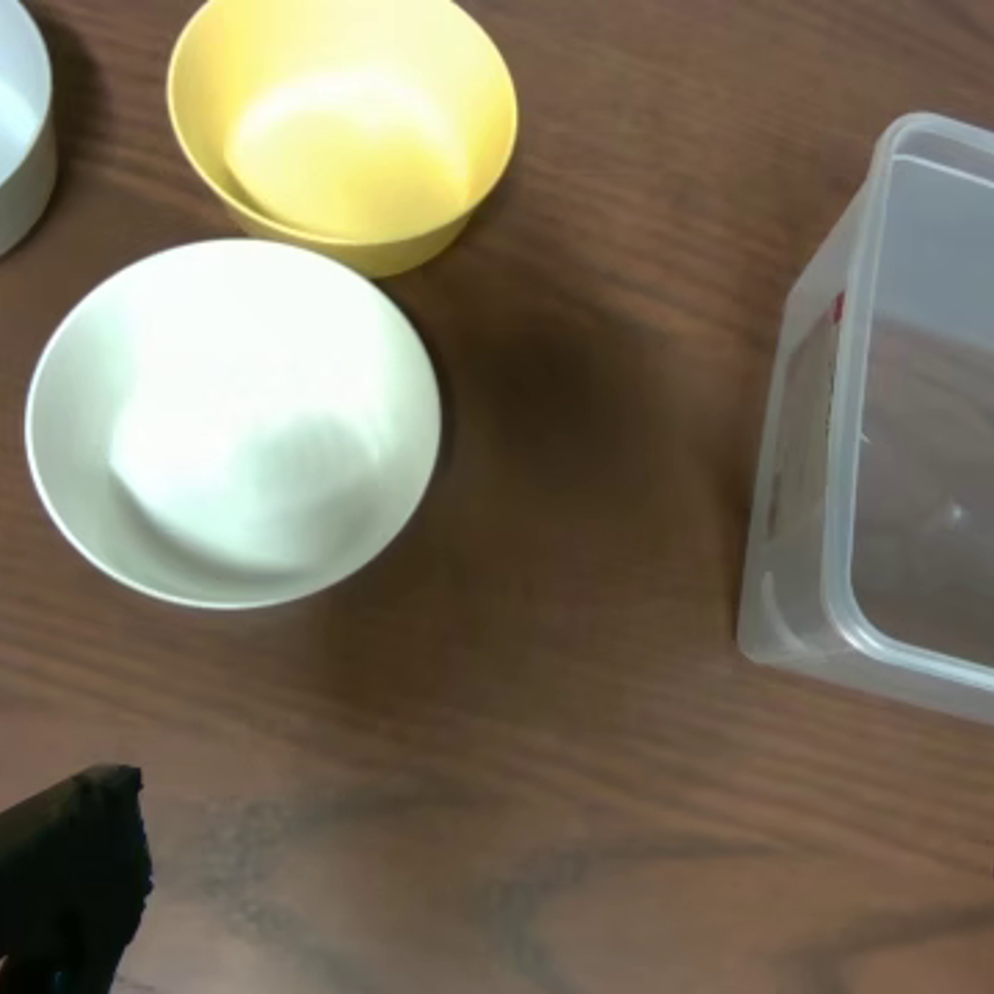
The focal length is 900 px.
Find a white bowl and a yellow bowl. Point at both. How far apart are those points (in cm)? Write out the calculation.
White bowl: pixel (233, 396), depth ~ 31.3 cm
Yellow bowl: pixel (343, 100), depth ~ 36.0 cm
Difference in the image plane ~ 12.8 cm
Depth difference = 36.0 - 31.3 = 4.7 cm
Distance = sqrt(difference in the image plane**2 + depth difference**2) = sqrt(12.8**2 + 4.7**2) = 13.6 cm
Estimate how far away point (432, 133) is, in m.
0.36
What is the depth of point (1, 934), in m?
0.08
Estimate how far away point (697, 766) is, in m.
0.32
